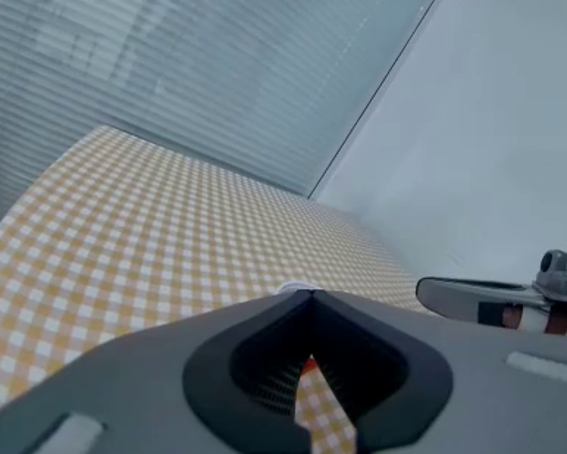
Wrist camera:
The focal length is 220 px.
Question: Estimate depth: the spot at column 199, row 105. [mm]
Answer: 455 millimetres.

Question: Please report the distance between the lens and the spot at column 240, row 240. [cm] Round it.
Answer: 33 centimetres.

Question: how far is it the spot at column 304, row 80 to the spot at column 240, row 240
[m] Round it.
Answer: 0.44 metres.

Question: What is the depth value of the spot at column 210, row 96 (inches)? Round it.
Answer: 18 inches.

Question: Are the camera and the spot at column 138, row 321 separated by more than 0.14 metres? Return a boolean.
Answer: True

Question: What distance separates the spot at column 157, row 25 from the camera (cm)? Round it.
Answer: 32 centimetres.

